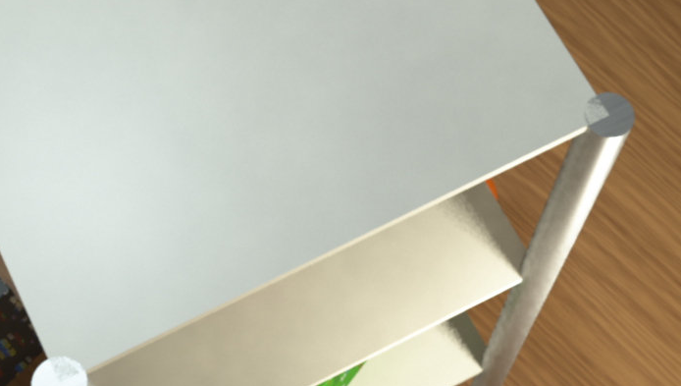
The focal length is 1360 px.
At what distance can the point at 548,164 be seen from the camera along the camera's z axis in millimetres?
1223

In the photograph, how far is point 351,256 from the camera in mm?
754

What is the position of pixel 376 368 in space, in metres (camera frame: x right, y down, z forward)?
(0.025, 0.121, 0.939)

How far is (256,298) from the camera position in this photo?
74.4cm

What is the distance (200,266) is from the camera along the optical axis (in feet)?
1.761

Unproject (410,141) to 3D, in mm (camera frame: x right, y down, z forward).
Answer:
(29, -21, 558)

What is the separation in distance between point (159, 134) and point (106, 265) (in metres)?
0.060

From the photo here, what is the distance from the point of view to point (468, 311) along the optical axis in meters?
1.171

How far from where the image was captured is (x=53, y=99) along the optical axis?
1.847ft

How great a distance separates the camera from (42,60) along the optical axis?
57.0cm

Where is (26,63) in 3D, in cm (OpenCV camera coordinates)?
(-13.1, -5.4, 56.9)

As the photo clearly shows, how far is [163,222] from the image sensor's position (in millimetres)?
544

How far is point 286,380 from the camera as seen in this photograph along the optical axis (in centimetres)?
72.8

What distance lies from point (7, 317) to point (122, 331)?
1.793ft

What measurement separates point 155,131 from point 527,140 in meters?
0.153

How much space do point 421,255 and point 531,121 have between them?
206 millimetres
